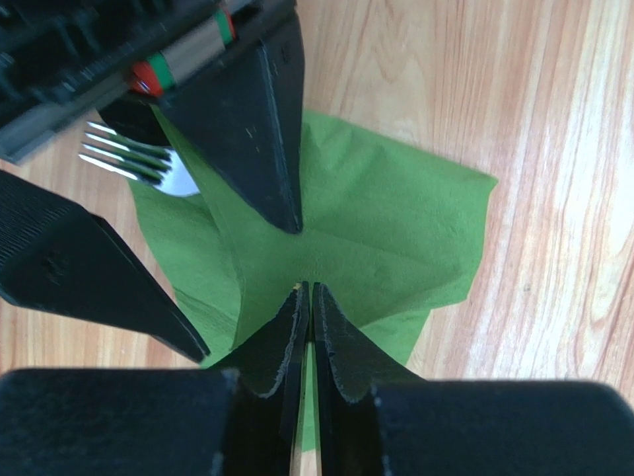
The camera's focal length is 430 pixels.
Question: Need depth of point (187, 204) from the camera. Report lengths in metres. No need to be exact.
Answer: 0.20m.

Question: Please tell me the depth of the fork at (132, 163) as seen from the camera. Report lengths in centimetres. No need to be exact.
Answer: 20cm.

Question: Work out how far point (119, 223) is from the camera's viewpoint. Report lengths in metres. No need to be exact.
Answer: 0.21m.

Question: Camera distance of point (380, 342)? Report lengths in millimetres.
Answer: 188mm.

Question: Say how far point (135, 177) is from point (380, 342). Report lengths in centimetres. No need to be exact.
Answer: 14cm.

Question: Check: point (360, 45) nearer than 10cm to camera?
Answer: Nope.

